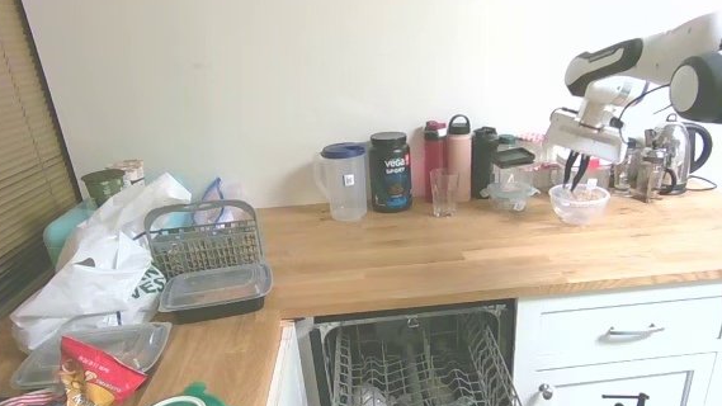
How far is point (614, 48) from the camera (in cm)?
99.1
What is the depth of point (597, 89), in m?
1.103
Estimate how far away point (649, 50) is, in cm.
92.1
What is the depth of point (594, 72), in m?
1.042
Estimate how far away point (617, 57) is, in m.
0.979
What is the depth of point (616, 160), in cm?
122.2
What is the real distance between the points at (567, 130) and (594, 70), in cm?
24.3
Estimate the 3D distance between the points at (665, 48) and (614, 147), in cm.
35.7
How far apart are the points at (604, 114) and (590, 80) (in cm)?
16.7
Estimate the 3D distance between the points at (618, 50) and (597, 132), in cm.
28.7
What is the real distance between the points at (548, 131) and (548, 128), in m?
0.006
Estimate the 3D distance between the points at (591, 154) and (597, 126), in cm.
6.9
